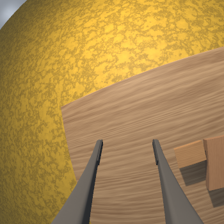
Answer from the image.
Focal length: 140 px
Input: The block at (190, 153) — depth, in m?
Output: around 0.228 metres
Input: Who's closer to the camera, the surface at (36, 57) or the surface at (36, 161)?
Output: the surface at (36, 161)
Input: I need to know: is the surface at (113, 201) nearer the camera than the surface at (195, 52) is?
Output: yes
Input: From the camera's viewpoint, is the surface at (159, 93) closer in than the surface at (107, 65)?
Output: yes
Input: How much distance separates the camera from the surface at (13, 159), in m?
Output: around 1.625 metres
Input: what is distance between the surface at (159, 93) and the block at (190, 153)
In m, please.
Output: around 0.146 metres
